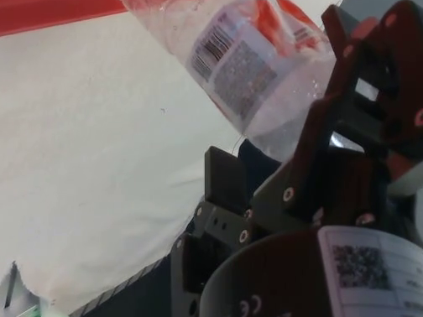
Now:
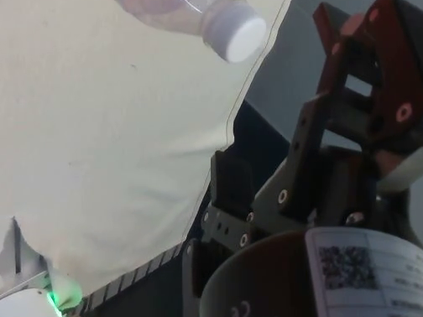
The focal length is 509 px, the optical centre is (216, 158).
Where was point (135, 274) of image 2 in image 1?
[115, 289]
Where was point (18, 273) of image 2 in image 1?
[6, 308]
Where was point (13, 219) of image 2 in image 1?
[13, 263]
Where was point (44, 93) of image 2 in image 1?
[69, 147]
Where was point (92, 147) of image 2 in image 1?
[103, 188]
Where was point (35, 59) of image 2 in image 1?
[68, 117]
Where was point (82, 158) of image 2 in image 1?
[91, 199]
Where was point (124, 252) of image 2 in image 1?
[110, 272]
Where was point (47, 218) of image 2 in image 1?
[45, 257]
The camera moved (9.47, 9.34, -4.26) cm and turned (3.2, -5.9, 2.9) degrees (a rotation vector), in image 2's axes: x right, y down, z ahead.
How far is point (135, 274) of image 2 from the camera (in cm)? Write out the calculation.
Match in image 1: (115, 289)
Lens distortion: small
With the camera's turn undone = (115, 289) rotated by (-3.2, 5.9, -2.9) degrees = (175, 321)
Disparity in y = 321 - 274 = 47 px
Pixels from centre = 321 - 158 = 163 px
Depth = (focal length * move down - pixels from centre * move ahead) / disparity = (509 * 9.34 - 163 * (-4.26)) / 47 = (4754.06 - (-694.38)) / 47 = 5448.44 / 47 = 115.9 cm
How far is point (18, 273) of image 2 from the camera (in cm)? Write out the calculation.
Match in image 1: (6, 308)
Lens distortion: small
With the camera's turn undone = (6, 308) rotated by (-3.2, 5.9, -2.9) degrees = (70, 343)
Disparity in y = 343 - 273 = 70 px
Pixels from centre = 343 - 158 = 185 px
Depth = (focal length * move down - pixels from centre * move ahead) / disparity = (509 * 9.34 - 185 * (-4.26)) / 70 = (4754.06 - (-788.1)) / 70 = 5542.16 / 70 = 79.2 cm
